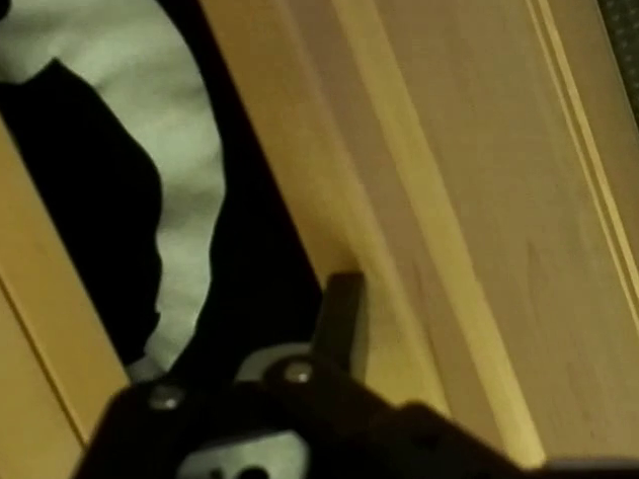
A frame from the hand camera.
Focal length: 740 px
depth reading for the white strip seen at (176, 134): 23 cm
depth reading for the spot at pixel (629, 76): 105 cm
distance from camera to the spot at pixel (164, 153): 23 cm
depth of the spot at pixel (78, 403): 18 cm
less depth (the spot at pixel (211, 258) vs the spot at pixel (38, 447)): The spot at pixel (38, 447)
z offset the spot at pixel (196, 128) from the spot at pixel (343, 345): 10 cm
